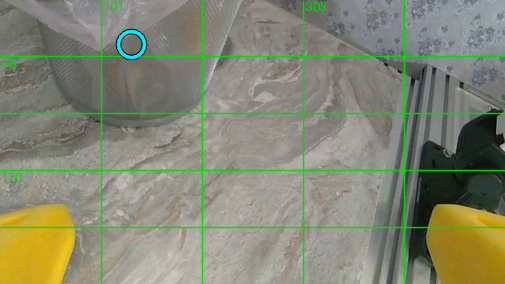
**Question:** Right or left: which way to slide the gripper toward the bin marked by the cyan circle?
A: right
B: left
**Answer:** B

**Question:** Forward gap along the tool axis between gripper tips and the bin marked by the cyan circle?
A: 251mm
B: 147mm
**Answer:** A

